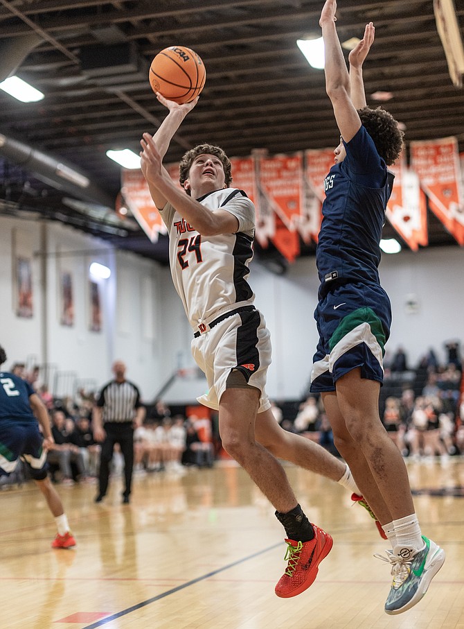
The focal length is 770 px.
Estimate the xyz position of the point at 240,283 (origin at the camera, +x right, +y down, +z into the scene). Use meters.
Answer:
(0.04, -0.15, 3.68)

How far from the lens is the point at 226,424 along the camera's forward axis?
3.40 metres

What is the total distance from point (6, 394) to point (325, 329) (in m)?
3.51

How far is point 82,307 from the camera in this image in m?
22.8

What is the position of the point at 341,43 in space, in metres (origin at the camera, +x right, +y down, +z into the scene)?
(1.52, -3.75, 10.59)

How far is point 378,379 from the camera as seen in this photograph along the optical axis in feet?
10.6

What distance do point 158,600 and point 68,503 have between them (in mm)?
6985

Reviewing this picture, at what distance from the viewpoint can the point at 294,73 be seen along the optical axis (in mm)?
11703

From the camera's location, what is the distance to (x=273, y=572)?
4855mm

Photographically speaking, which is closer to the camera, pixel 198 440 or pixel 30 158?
pixel 30 158

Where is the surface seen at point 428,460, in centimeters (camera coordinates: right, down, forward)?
(490, 363, 1908)

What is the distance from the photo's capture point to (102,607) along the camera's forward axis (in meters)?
3.95

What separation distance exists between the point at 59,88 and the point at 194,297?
9285 millimetres

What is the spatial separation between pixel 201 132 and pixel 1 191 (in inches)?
224

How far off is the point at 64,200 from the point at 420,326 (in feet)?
45.1

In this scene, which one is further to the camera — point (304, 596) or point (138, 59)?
point (138, 59)

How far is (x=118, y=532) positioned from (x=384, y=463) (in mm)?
4698

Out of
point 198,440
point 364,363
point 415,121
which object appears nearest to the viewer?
point 364,363

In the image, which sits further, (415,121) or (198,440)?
(198,440)

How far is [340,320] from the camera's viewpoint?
3260 millimetres

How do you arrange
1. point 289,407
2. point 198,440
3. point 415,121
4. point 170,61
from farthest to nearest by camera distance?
1. point 289,407
2. point 198,440
3. point 415,121
4. point 170,61

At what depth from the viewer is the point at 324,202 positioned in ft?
11.7

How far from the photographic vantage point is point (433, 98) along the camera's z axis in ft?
42.6
